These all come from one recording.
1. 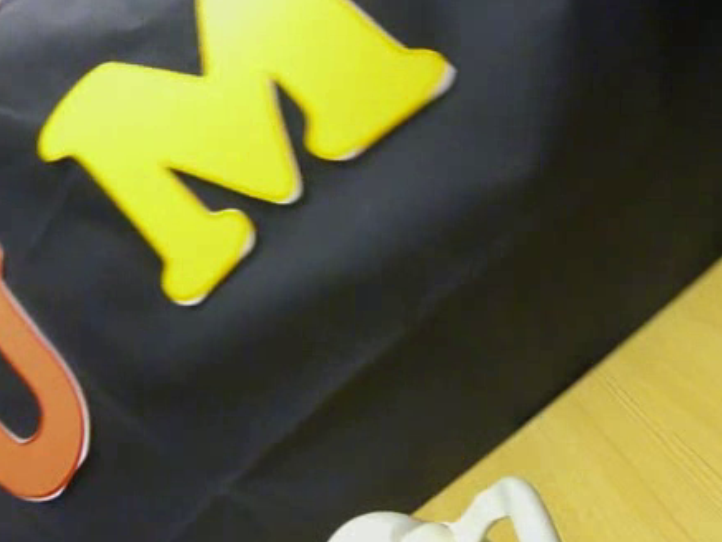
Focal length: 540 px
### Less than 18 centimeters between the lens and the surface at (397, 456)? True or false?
false

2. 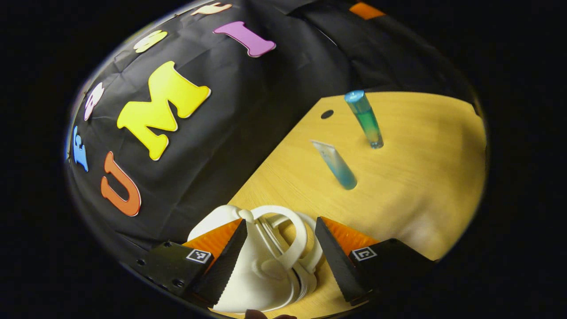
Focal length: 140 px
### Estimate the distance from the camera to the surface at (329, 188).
29 centimeters

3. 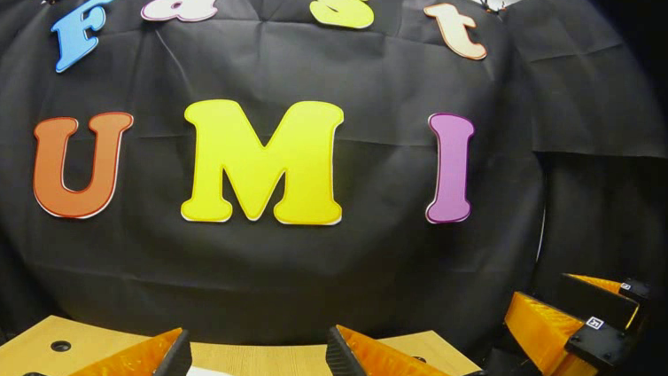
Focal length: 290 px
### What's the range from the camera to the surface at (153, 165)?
40 centimeters

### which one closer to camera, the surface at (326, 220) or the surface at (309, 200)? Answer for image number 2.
the surface at (326, 220)

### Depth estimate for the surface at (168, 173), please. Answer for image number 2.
35 centimeters

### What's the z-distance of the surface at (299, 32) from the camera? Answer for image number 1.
36 centimeters

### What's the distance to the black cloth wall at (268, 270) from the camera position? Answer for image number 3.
45 centimeters

